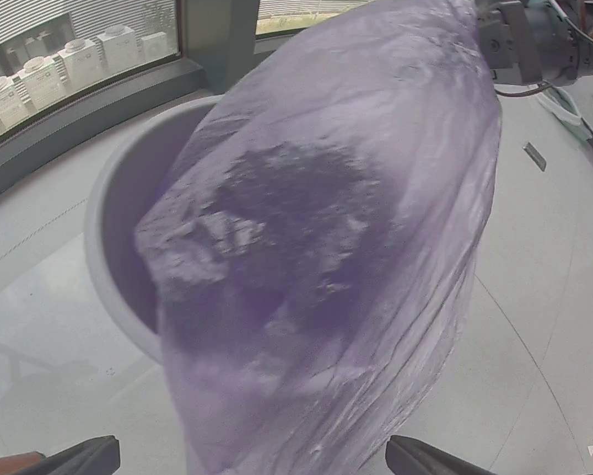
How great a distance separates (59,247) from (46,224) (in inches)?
2.24

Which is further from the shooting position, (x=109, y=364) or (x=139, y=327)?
(x=109, y=364)

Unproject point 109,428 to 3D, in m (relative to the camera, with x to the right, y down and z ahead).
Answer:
(-0.224, 0.226, 0.250)

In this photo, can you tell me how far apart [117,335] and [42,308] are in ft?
0.413

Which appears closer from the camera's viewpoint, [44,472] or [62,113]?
[44,472]

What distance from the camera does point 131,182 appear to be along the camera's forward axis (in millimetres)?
185

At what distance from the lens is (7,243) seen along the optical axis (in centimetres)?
32.5

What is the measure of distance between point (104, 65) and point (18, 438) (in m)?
0.662

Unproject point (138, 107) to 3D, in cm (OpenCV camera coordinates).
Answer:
(-29.7, -27.3, 51.0)

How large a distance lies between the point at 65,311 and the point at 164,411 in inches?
7.82

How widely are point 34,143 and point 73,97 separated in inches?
5.14

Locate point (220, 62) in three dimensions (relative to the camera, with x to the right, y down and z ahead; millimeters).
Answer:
(-133, -348, 523)

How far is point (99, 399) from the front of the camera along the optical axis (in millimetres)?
264

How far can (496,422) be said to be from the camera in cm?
40.4

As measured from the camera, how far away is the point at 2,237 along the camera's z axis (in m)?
0.326

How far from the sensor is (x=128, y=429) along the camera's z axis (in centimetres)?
25.7

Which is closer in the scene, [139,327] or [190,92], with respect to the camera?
[139,327]

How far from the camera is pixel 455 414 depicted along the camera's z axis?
38.9cm

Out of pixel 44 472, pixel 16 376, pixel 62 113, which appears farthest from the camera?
pixel 62 113

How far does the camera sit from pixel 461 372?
427 millimetres

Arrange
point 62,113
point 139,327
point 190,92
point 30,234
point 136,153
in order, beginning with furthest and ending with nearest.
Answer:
point 190,92 > point 62,113 > point 30,234 > point 136,153 > point 139,327

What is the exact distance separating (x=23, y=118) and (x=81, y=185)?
0.206 metres

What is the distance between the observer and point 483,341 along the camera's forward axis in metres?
0.469
